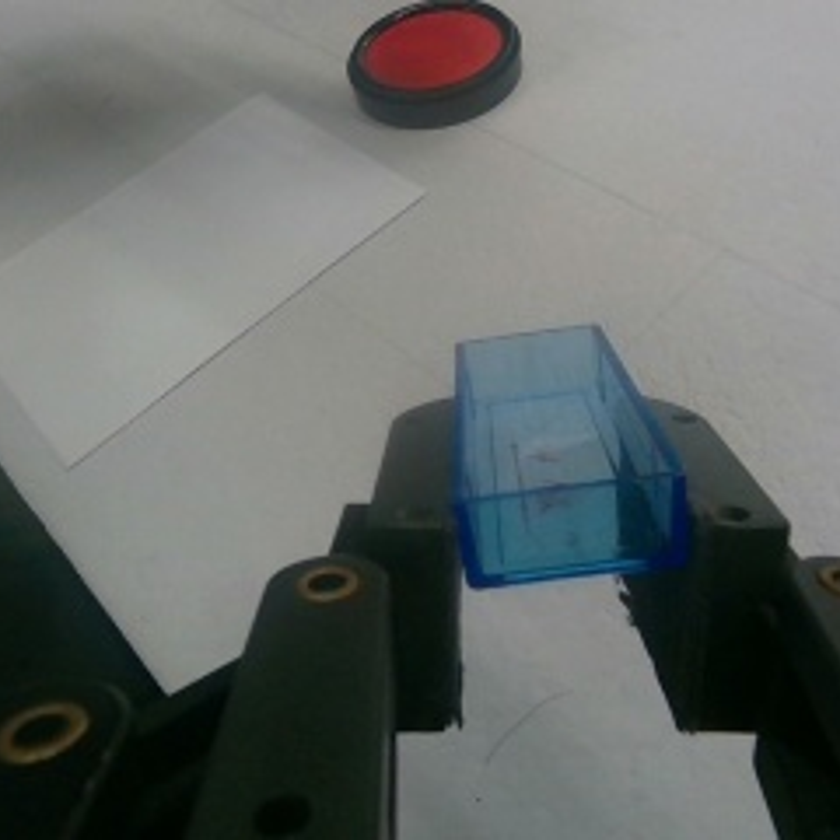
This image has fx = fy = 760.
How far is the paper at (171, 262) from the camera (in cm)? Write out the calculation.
Physical size: about 14.6 cm
Edges: (7, 386), (335, 140)
Size in the image = sqrt((335 - 7)^2 + (386 - 140)^2) = 410 px
Distance = focal length * physical size / size in the image = 760 * 14.6 / 410 = 27.1 cm
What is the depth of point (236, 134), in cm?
30.6
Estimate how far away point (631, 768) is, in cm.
16.1
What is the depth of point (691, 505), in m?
0.078
